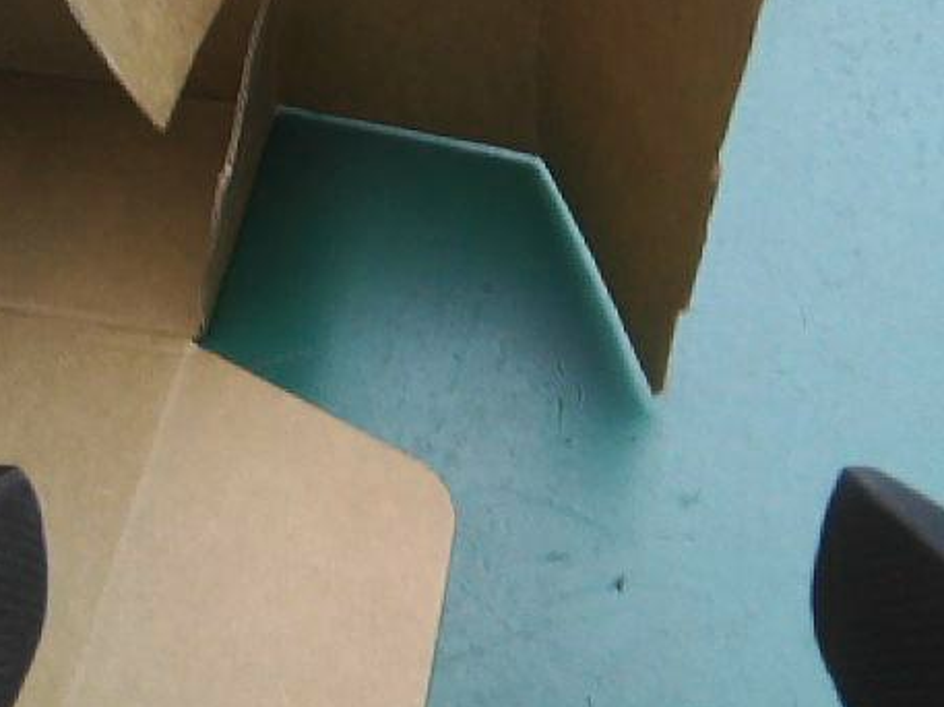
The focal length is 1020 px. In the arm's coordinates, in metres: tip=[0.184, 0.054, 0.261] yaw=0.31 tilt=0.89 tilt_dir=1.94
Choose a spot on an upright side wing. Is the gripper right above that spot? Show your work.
Upright side wing: pixel (645, 50)
Spot straight below the gripper: (454, 698)
Offset right in the picture ≈ 0.044 m
Offset up in the picture ≈ 0.119 m
Picture right, in the arm's axes = (cos(yaw), sin(yaw)) = (cos(0.31), sin(0.31)) = (0.952, 0.305)
Picture up, in the arm's axes = (-sin(yaw), cos(yaw)) = (-0.305, 0.952)
Move = offset right × picture right + offset up × picture up = 0.044 × (0.952, 0.305) + 0.119 × (-0.305, 0.952) = (0.006, 0.127) m
New position = tip + move = (0.184, 0.054) + (0.006, 0.127) = (0.190, 0.181) m
Length of the move = √(0.006² + 0.127²) = 0.127 m
Lined up (within 0.02 m)? 0.127 ≥ 0.02, so no
